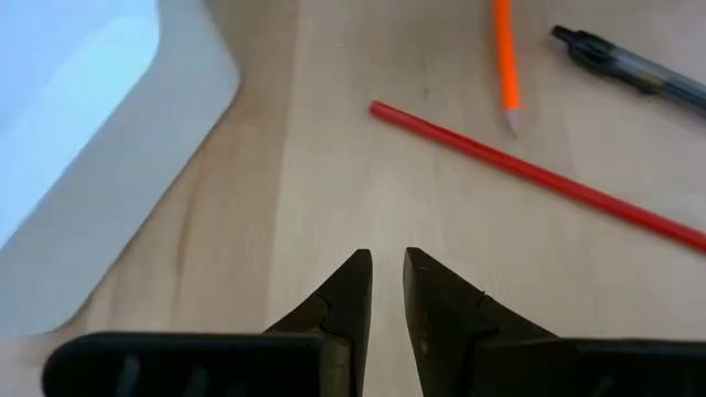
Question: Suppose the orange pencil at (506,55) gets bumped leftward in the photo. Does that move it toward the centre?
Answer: yes

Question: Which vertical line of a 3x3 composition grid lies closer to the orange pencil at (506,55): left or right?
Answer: right

